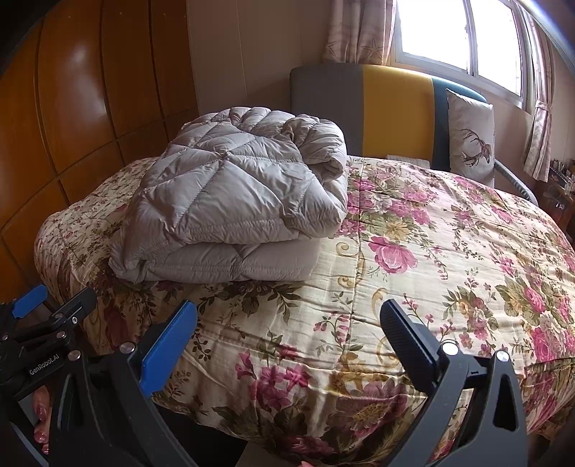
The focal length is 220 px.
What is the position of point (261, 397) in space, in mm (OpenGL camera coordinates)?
(-20, -123, -142)

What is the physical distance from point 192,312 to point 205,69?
5.911ft

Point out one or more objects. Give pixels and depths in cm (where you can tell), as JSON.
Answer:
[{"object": "cushion", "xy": [471, 140]}, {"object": "open flowered bedspread", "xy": [449, 251], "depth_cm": 25.4}, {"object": "curtained window", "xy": [449, 32]}]

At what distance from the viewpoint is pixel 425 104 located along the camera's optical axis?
804 millimetres

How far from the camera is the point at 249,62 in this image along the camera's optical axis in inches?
43.86

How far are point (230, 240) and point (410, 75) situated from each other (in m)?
1.241

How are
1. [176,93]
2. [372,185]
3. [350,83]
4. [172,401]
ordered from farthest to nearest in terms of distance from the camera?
[176,93] → [350,83] → [372,185] → [172,401]

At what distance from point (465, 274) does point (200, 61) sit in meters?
1.896

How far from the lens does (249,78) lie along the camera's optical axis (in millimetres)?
1194

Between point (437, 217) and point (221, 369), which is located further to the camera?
point (437, 217)

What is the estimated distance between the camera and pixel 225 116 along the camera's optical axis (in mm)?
301

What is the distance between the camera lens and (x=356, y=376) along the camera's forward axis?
14.5cm

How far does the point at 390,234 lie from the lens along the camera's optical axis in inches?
11.40

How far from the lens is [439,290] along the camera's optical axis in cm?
20.6

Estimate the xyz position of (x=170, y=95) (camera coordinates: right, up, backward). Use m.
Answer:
(-0.772, 0.970, -1.088)

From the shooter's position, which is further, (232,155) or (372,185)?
(372,185)

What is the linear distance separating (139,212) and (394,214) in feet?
1.159

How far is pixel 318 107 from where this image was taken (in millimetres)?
993
